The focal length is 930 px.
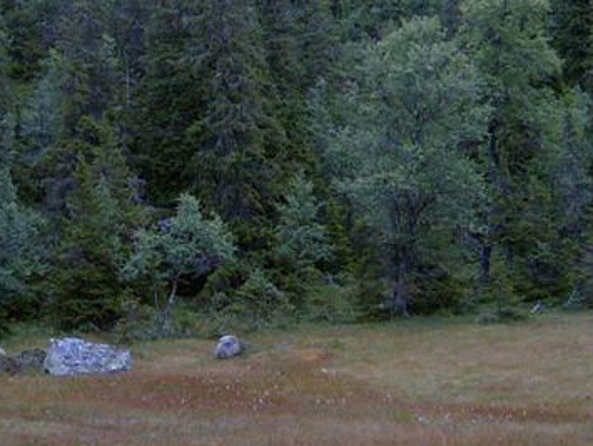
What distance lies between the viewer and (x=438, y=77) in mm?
49594

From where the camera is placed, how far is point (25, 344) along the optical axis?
42.6m

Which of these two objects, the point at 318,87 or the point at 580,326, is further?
the point at 318,87

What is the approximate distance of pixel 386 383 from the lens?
35.2 metres

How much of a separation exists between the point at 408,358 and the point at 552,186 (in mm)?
22798

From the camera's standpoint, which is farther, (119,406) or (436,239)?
(436,239)

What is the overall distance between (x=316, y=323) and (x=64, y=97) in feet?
75.1

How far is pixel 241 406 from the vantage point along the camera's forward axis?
99.0ft

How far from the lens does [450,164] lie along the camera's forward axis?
48104 millimetres

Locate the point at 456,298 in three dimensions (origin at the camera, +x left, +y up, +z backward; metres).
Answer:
(-8.47, -3.91, -51.45)

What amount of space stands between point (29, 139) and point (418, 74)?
2961 cm

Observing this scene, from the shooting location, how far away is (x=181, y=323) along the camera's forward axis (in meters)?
47.2

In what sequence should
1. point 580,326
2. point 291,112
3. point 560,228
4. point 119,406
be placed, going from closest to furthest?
point 119,406 → point 580,326 → point 560,228 → point 291,112

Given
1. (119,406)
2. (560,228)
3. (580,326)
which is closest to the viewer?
(119,406)

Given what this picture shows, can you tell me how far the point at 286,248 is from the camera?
53389 millimetres

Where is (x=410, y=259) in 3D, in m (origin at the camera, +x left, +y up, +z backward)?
(-5.99, -1.88, -50.92)

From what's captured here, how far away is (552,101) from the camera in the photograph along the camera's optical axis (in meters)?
64.5

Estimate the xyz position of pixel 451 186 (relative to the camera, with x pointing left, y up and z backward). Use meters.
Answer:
(-7.87, 1.94, -48.52)

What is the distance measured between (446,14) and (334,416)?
182 feet

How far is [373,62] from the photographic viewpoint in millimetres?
50303

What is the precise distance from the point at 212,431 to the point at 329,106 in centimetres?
4708

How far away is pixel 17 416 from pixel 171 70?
1648 inches
